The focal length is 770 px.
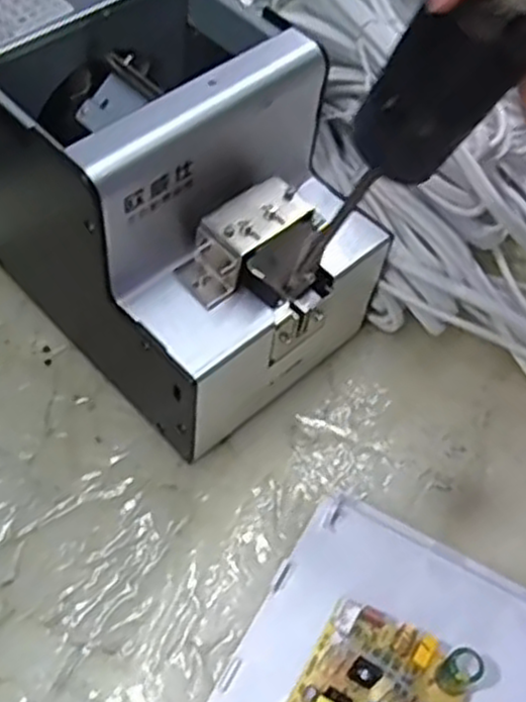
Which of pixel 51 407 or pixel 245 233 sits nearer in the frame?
pixel 245 233

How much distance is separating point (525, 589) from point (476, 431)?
0.270 feet

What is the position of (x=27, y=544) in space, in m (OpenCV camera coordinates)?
(-0.106, 0.088, 0.340)

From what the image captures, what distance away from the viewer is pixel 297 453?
38.1cm

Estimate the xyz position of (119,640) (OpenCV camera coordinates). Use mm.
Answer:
(-61, 123, 321)

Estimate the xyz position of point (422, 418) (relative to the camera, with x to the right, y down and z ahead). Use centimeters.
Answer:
(8.2, 3.5, 39.9)

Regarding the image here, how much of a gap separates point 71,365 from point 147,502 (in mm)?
88

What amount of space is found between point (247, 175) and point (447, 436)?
16.4 centimetres

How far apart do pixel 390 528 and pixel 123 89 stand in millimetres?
234

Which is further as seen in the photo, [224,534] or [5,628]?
[224,534]

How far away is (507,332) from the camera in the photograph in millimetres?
385

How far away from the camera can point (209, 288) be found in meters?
0.338

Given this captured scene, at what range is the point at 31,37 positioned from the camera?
321 mm

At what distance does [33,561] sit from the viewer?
33.6cm

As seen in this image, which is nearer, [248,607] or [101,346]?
[248,607]

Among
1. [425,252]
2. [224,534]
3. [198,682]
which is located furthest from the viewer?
[425,252]

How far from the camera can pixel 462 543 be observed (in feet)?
1.185

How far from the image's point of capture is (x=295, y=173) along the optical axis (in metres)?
0.360

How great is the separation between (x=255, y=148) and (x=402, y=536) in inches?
7.43

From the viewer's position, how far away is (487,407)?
40.5cm

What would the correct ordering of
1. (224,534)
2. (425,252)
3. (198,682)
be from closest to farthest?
(198,682)
(224,534)
(425,252)

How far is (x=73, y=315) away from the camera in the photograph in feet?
1.333
